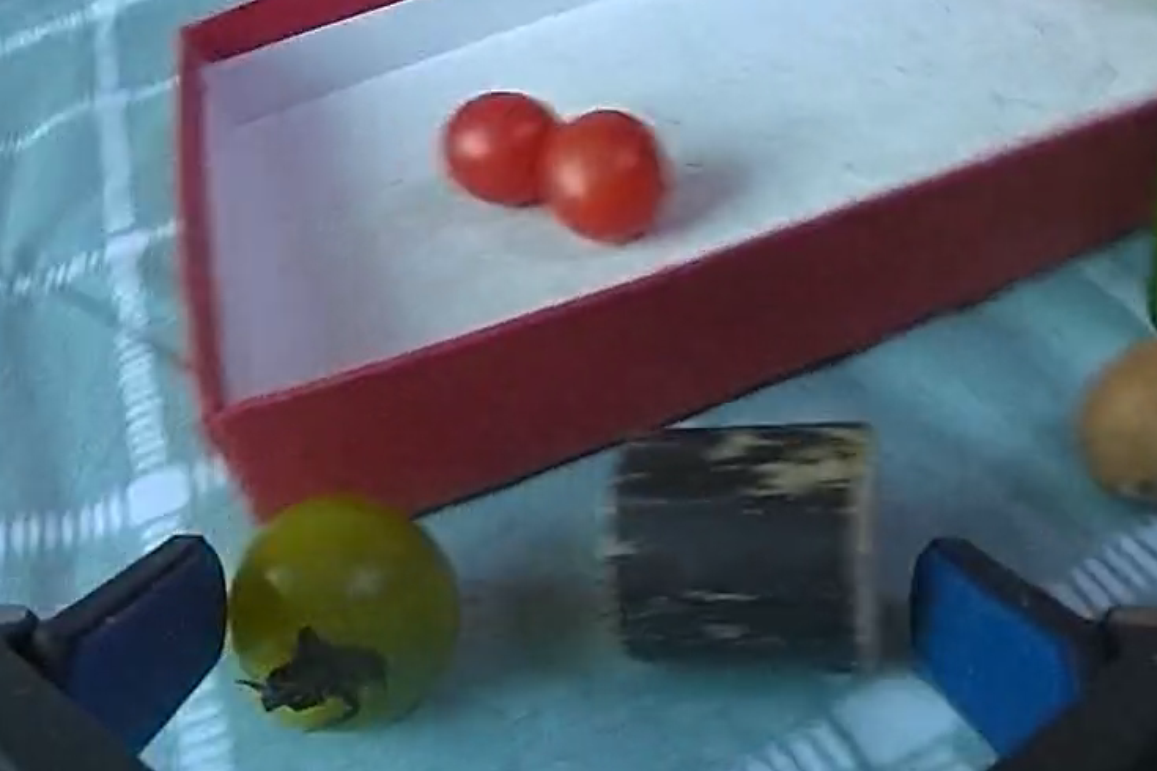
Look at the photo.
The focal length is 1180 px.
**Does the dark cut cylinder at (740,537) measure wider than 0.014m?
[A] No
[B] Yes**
[B]

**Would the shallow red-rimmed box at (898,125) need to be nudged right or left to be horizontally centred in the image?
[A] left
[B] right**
[A]

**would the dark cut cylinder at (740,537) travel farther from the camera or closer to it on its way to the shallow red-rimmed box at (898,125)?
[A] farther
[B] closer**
[A]

